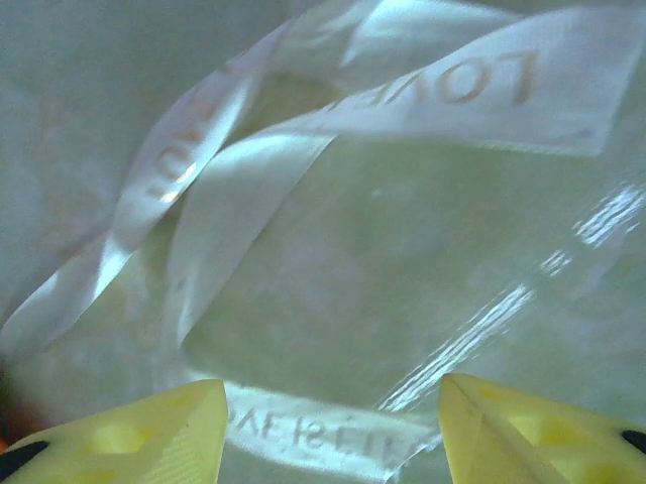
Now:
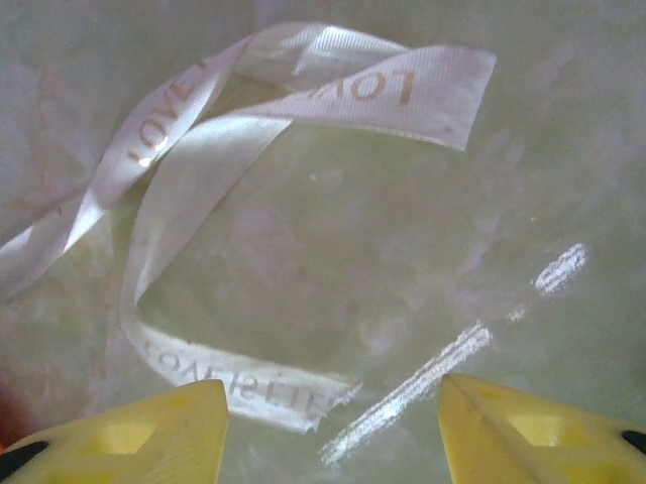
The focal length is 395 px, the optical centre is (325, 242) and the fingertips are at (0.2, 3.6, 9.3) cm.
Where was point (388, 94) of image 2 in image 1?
[492, 90]
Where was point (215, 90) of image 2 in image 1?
[245, 101]
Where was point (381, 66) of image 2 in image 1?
[476, 47]
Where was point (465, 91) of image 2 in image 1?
[615, 74]
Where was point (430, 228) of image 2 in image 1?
[534, 247]
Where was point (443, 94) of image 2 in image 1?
[581, 81]
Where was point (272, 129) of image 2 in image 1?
[319, 141]
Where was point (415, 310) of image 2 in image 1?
[513, 342]
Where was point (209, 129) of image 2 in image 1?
[241, 149]
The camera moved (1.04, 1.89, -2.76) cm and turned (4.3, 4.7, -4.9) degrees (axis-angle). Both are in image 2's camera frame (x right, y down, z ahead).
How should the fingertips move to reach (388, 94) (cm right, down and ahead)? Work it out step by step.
Same point in image 1: (492, 90)
Lens distortion: small
Corrected for the turn = (492, 90) rotated by (-4.3, -4.7, 4.9) degrees = (462, 140)
Disparity in x = 462 - 388 = 74 px
Pixels from centre = 462 - 325 = 137 px
Depth = (focal length · move right - pixels from centre · move ahead) / disparity = (395 · 1.04 - 137 · (-2.76)) / 74 = (410.8 - (-378.12)) / 74 = 788.92 / 74 = 10.7 cm
Right of the camera = (x - centre x) · depth / focal length = (388 - 325) · 10.7 / 395 = 1.7 cm
Down from the camera = (y - centre y) · depth / focal length = (94 - 242) · 10.7 / 395 = -4.0 cm
From the fingertips = (right, down, depth) - fingertips = (1.7, -4.0, 10.7) - (0.2, 3.6, 9.3) = (1.5, -7.6, 1.4) cm
Would closing now pinch that exact spot? no
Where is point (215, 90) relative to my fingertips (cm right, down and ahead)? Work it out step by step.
Same point in image 1: (245, 101)
Lens distortion: small
Corrected for the turn = (245, 101) rotated by (-4.3, -4.7, 4.9) degrees = (224, 124)
Disparity in y = 124 - 90 = 34 px
Pixels from centre = 124 - 242 = -118 px
Depth = (focal length · move down - pixels from centre · move ahead) / disparity = (395 · 1.89 - (-118) · (-2.76)) / 34 = (746.55 - 325.68) / 34 = 420.87 / 34 = 12.4 cm
Right of the camera = (x - centre x) · depth / focal length = (215 - 325) · 12.4 / 395 = -3.5 cm
Down from the camera = (y - centre y) · depth / focal length = (90 - 242) · 12.4 / 395 = -4.8 cm
From the fingertips = (right, down, depth) - fingertips = (-3.5, -4.8, 12.4) - (0.2, 3.6, 9.3) = (-3.7, -8.4, 3.1) cm
Would closing now pinch that exact spot? no
